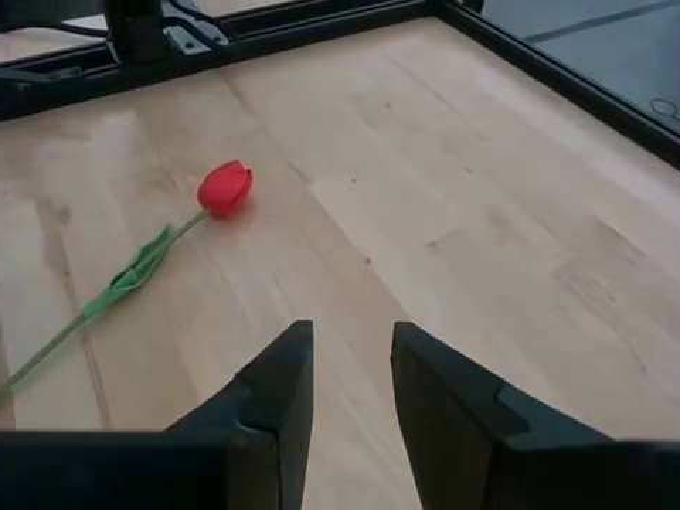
<question>So how far away from us is pixel (643, 259) in this picture?
a. 17.6 centimetres b. 35.0 centimetres</question>
<answer>b. 35.0 centimetres</answer>
<question>How far is pixel (354, 377) located from pixel (602, 74)?
a. 253.8 centimetres b. 448.0 centimetres</question>
<answer>a. 253.8 centimetres</answer>
<question>How much distance separates the camera from pixel (469, 23)?
a. 34.6 centimetres b. 56.5 centimetres c. 12.9 centimetres d. 21.2 centimetres</question>
<answer>b. 56.5 centimetres</answer>
<question>Estimate how far from the lens pixel (92, 323) is.
a. 16.4 centimetres b. 82.7 centimetres c. 48.3 centimetres d. 28.2 centimetres</question>
<answer>d. 28.2 centimetres</answer>
